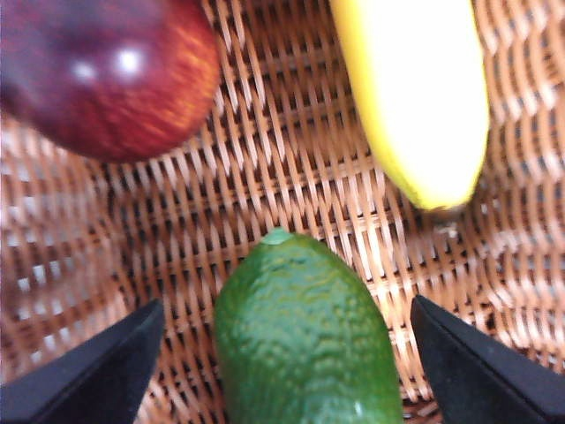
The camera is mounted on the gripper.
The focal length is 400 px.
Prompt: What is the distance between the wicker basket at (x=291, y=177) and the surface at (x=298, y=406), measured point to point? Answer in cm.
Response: 8.7cm

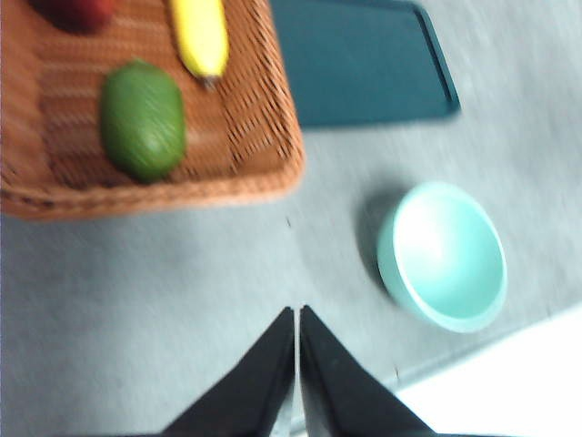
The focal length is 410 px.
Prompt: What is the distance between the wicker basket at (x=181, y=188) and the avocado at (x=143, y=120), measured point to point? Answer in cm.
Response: 4.8cm

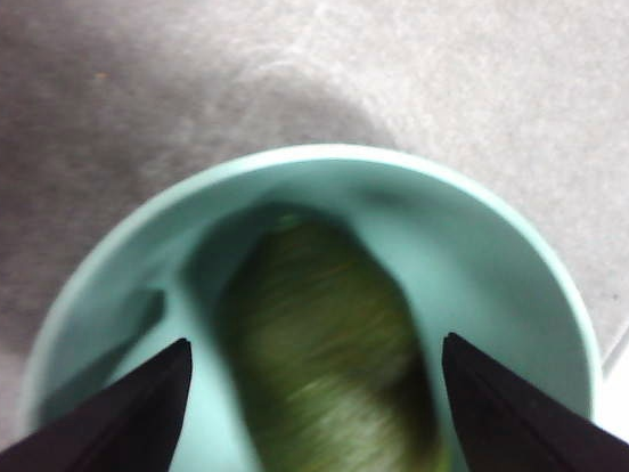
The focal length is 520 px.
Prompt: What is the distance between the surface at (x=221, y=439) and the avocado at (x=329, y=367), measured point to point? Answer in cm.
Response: 6.9cm

